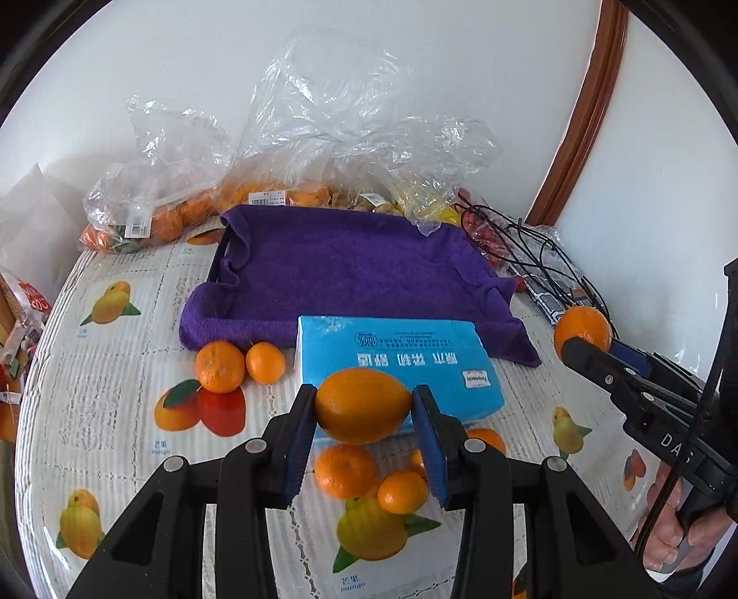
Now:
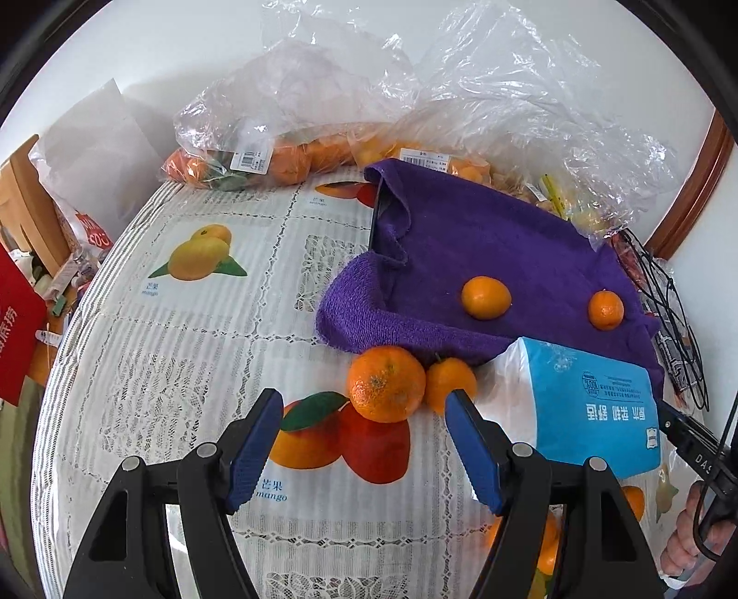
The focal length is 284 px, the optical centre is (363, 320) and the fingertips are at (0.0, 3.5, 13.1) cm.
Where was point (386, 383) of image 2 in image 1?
[213, 364]
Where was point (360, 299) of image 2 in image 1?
[196, 314]
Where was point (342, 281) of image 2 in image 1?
[188, 305]
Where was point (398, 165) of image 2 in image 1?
[243, 209]
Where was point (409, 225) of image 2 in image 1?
[249, 255]
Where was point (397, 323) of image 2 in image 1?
[217, 324]
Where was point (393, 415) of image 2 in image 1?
[222, 386]
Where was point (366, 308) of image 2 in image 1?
[199, 319]
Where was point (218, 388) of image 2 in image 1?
[127, 388]
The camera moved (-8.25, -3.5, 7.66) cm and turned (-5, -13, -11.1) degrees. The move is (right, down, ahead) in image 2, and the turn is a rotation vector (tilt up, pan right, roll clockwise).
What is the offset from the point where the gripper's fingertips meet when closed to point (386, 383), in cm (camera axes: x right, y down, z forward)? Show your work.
Same point in image 1: (213, 364)
Lens distortion: too large to triangulate
Depth by eye ≈ 13.9 cm
Right of the camera = (x − centre x) × depth / focal length = (386 − 363) × 13.9 / 284 = 1.1 cm
Down from the camera = (y − centre y) × depth / focal length = (383 − 320) × 13.9 / 284 = 3.1 cm
From the fingertips = (right, down, depth) − fingertips = (1.1, 3.1, 13.9) − (0.0, 3.5, 13.1) = (1.1, -0.4, 0.8) cm
Between the fingers? maybe
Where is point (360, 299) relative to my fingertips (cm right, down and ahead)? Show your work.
Same point in image 1: (196, 314)
Lens distortion: too large to triangulate
Depth by eye ≈ 15.4 cm
Right of the camera = (x − centre x) × depth / focal length = (360 − 363) × 15.4 / 284 = -0.2 cm
Down from the camera = (y − centre y) × depth / focal length = (299 − 320) × 15.4 / 284 = -1.1 cm
From the fingertips = (right, down, depth) − fingertips = (-0.2, -1.1, 15.4) − (0.0, 3.5, 13.1) = (-0.2, -4.6, 2.3) cm
Between the fingers? no
